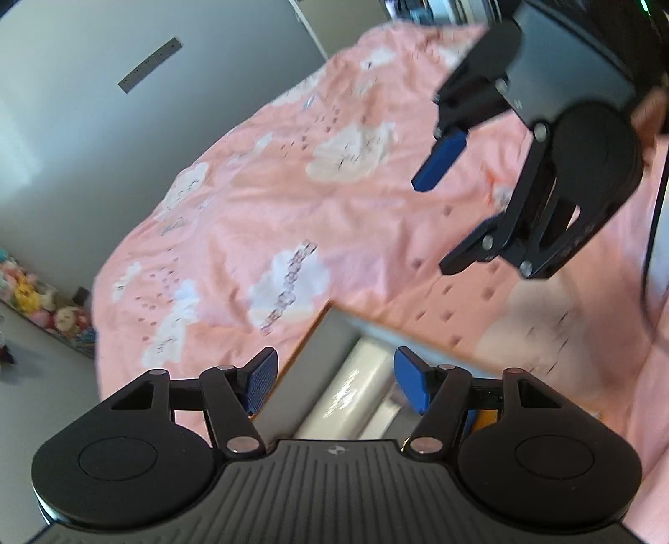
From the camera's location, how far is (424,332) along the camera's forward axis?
378mm

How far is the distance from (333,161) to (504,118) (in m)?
0.36

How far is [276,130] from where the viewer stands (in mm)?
840

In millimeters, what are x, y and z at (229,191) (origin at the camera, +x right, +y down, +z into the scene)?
(-215, -180, 593)

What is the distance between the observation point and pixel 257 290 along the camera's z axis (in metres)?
0.50

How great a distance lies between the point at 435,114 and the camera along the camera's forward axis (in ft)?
1.90

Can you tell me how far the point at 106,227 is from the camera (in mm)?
1502

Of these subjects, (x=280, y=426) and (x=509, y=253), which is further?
(x=280, y=426)

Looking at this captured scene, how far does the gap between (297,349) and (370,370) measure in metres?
0.10

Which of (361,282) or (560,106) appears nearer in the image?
(560,106)

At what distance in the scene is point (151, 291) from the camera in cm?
69.9

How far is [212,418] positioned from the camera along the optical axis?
0.07 m

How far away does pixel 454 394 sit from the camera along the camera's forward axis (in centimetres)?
8.3

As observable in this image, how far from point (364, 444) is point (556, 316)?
36.3 centimetres

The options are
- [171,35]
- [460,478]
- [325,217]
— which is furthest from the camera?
[171,35]

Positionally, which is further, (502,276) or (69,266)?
(69,266)

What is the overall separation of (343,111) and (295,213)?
0.36m

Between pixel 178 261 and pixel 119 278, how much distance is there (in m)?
0.35

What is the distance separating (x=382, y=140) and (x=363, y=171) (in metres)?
0.10

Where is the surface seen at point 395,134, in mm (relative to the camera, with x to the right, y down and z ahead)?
(125, -307, 603)

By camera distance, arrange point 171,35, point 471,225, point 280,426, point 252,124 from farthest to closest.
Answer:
point 171,35 → point 252,124 → point 471,225 → point 280,426

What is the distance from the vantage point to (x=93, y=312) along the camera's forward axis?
803mm

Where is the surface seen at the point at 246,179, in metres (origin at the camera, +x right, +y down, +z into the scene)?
(-0.185, -0.210, 0.609)
